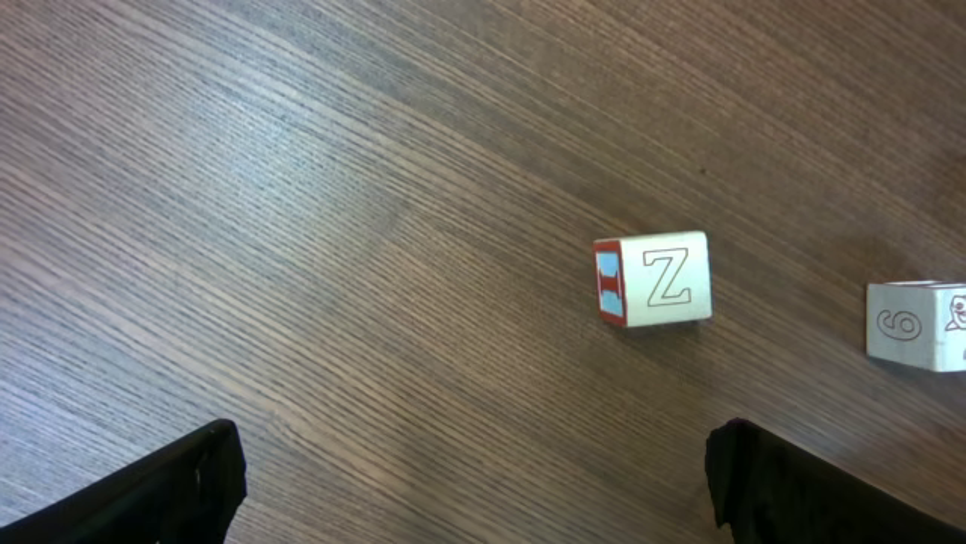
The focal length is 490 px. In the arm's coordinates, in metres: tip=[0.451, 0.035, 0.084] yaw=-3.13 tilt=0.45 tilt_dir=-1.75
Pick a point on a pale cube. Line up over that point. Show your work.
Pale cube: pixel (652, 266)
Where the gripper would land: (461, 356)
Offset right in the image ~ 0.061 m
Offset up in the image ~ 0.035 m
Image right, in the arm's axes = (cos(yaw), sin(yaw)) = (cos(-3.13), sin(-3.13)) = (-1.000, -0.012)
Image up, in the arm's axes = (-sin(yaw), cos(yaw)) = (0.012, -1.000)
Move = offset right * image right + offset up * image up = 0.061 * (-1.000, -0.012) + 0.035 * (0.012, -1.000) = (-0.061, -0.036) m
New position = tip + move = (0.451, 0.035) + (-0.061, -0.036) = (0.390, -0.001) m
Distance to move = sqrt((-0.061)**2 + (-0.036)**2) = 0.071 m
Already lined up (within 0.02 m)? 0.071 >= 0.02, so no
